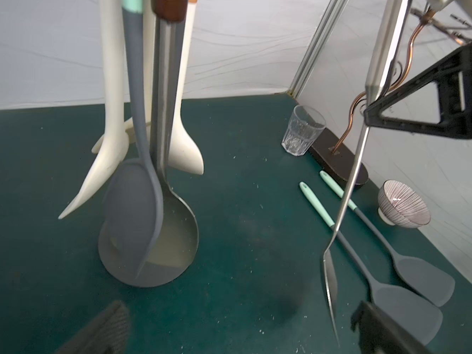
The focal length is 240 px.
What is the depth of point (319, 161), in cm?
58.9
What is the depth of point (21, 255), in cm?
28.9
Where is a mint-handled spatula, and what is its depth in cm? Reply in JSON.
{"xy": [426, 278], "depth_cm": 43.7}
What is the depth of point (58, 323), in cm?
26.2
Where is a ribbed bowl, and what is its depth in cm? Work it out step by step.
Pixel: (407, 200)
Edge pixels: (377, 198), (429, 211)
Apparent span = sqrt((429 - 377)^2 + (211 - 198)^2) = 54 px
True span ≈ 11.9 cm
Distance = focal length * true span / apparent span = 240 * 11.9 / 54 = 52.9 cm
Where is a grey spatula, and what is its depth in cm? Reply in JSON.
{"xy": [405, 306], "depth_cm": 38.6}
